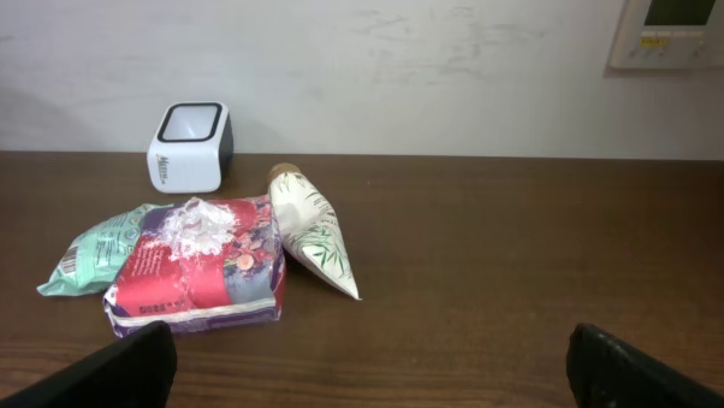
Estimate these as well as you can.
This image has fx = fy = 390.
Camera-to-pixel (719, 333) range?
Options: 310 mm | 193 mm | 74 mm | 120 mm
-> 310 mm
checking depth order, pixel (203, 214) or pixel (445, 82) nearer the camera?
Options: pixel (203, 214) | pixel (445, 82)
-> pixel (203, 214)
Say which is nearer to the lens: pixel (612, 246) or pixel (481, 193).
Options: pixel (481, 193) | pixel (612, 246)
-> pixel (612, 246)
Work out how far pixel (445, 82) is from pixel (203, 214).
Options: 1548 mm | 783 mm | 200 mm | 396 mm
-> 396 mm
is pixel (123, 243) closer than 140 mm to the camera
Options: Yes | No
-> No
So how far away from us is pixel (92, 185) in this picture?
Options: 125 mm | 538 mm | 260 mm
-> 538 mm
